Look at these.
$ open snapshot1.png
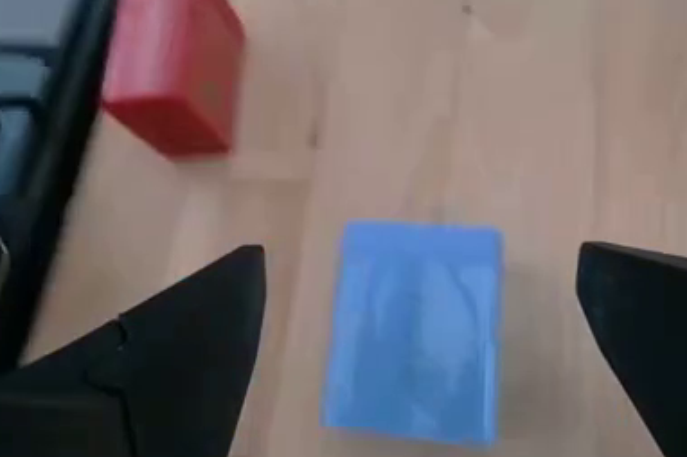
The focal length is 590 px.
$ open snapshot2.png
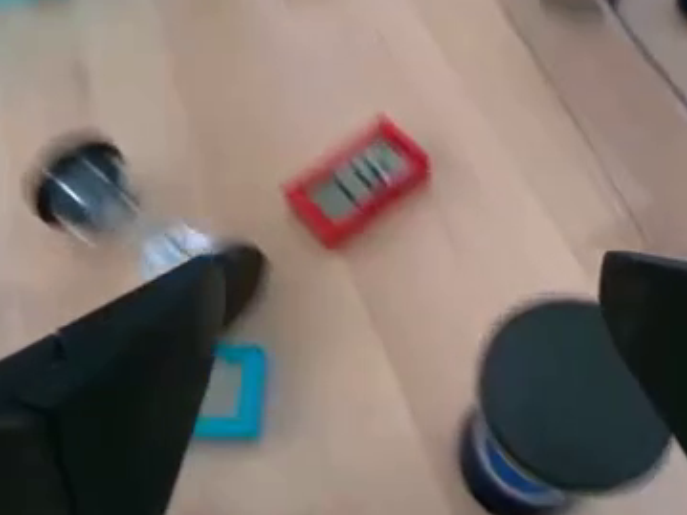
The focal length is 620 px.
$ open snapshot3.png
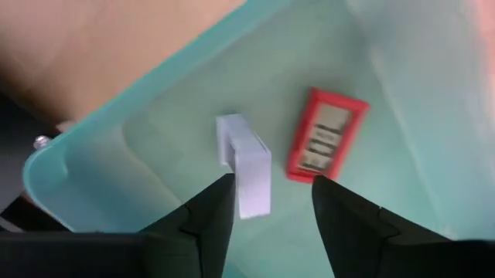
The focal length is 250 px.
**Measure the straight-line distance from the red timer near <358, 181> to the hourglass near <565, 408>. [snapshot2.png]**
160 millimetres

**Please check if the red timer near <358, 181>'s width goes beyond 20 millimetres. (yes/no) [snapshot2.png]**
Yes

